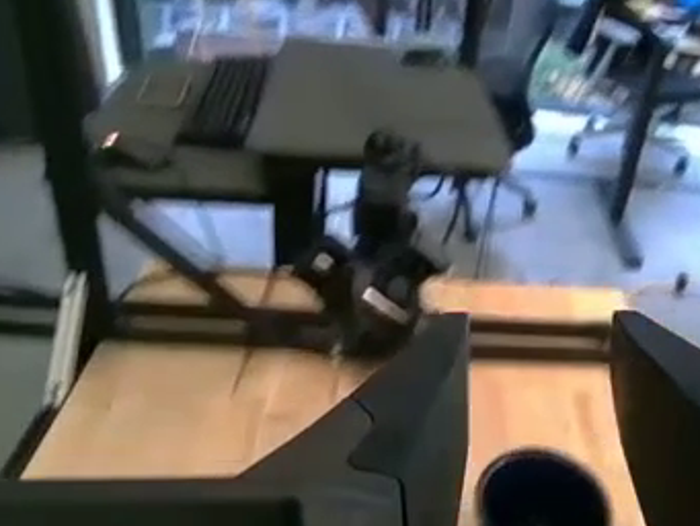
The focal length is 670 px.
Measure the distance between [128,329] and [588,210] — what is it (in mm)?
2678

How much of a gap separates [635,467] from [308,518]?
6.8cm

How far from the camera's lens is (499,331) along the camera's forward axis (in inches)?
38.98

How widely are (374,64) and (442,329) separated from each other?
5.021ft

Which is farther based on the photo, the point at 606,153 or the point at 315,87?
the point at 606,153

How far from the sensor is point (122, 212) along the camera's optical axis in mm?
856

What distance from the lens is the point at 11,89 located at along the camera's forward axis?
293.3cm

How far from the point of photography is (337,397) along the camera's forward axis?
2.900 feet

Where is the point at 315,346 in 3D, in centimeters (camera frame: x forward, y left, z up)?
(95.6, 4.2, -11.4)

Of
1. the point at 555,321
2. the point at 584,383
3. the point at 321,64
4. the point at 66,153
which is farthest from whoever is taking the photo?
the point at 321,64

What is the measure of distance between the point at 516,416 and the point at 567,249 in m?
2.183

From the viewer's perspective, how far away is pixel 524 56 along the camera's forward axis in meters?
3.504

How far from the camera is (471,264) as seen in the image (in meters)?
2.769

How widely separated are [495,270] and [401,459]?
275.0 centimetres

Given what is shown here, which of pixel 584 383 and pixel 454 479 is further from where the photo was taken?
pixel 584 383

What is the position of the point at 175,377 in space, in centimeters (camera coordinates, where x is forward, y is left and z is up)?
(91.5, 21.3, -14.3)

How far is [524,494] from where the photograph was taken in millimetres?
526

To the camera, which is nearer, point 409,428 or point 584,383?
point 409,428

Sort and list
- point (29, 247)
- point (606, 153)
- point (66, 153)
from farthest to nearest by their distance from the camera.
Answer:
1. point (606, 153)
2. point (29, 247)
3. point (66, 153)

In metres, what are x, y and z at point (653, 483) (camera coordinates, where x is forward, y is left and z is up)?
(0.082, -0.039, -0.029)

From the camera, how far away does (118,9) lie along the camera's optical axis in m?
3.823

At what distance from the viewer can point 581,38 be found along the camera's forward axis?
3.416 metres

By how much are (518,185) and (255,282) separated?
258.0 cm
